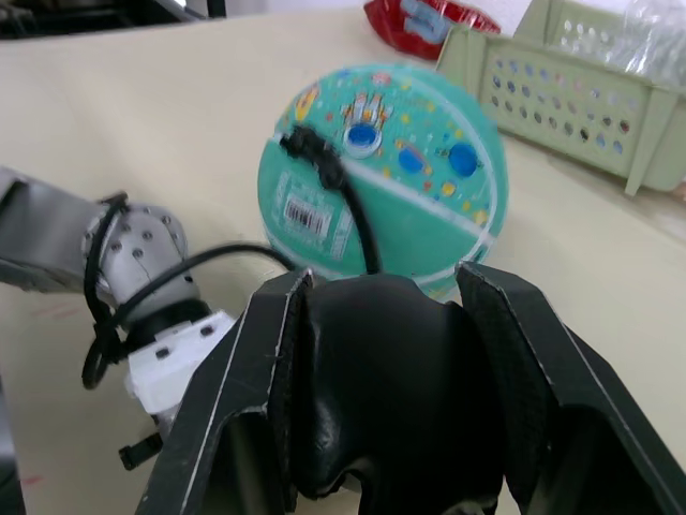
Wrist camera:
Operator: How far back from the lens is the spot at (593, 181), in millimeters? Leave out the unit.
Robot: 464
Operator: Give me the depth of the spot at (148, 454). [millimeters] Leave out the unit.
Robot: 226
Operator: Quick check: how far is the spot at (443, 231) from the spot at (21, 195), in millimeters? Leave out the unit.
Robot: 236
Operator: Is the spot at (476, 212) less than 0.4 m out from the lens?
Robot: yes
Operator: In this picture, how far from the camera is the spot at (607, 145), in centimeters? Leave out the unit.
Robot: 44.4
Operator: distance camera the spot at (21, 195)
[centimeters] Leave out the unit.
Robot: 23.1
